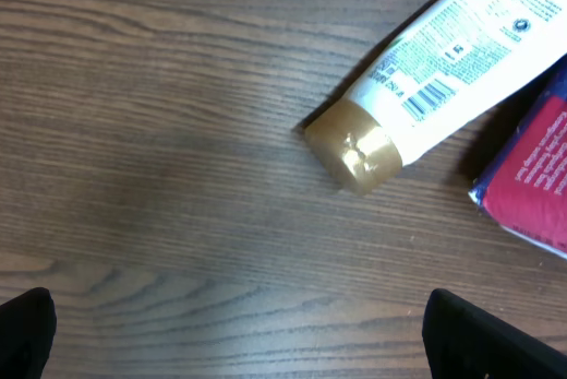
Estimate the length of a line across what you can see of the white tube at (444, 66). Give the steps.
Real size ≈ 5.8 cm
Edge pixels: (413, 21), (478, 115)
Apparent size = √((478 − 413)² + (115 − 21)²) = 114 px
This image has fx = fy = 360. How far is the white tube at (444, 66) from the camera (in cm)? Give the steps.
Distance = focal length × real size ÷ apparent size = 360 × 5.8 ÷ 114 = 18.3 cm
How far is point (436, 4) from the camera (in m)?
0.183
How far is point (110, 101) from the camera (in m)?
0.215
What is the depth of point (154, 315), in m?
0.237
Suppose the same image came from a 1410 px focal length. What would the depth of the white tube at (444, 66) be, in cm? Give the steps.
Distance = focal length × real size ÷ apparent size = 1410 × 5.8 ÷ 114 = 71.7 cm
